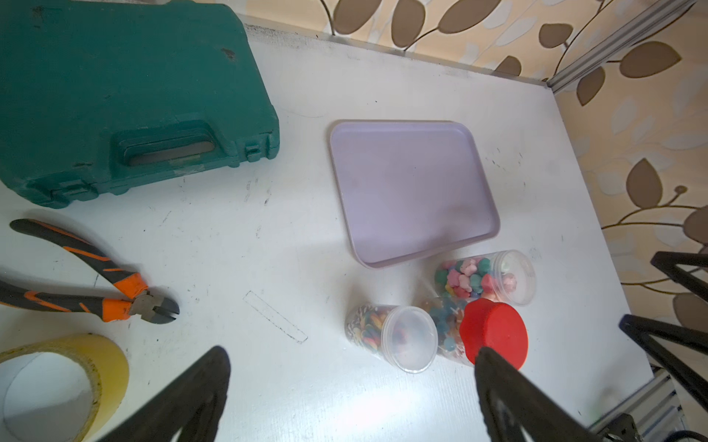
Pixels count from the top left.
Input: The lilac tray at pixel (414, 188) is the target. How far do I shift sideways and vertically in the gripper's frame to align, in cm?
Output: Right by 10.4 centimetres and down by 5.6 centimetres
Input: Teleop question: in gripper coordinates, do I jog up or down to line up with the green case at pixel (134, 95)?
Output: Up
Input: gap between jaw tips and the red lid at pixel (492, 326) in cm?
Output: Roughly 22.0 centimetres
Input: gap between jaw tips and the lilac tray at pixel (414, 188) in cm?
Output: Roughly 35.7 centimetres
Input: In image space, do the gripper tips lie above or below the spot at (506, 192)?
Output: Below
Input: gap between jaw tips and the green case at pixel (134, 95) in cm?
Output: Roughly 31.9 centimetres
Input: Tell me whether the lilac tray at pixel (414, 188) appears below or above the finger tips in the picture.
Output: Above
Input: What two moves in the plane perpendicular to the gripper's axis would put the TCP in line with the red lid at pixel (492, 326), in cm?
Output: Right by 14.4 centimetres and down by 11.8 centimetres
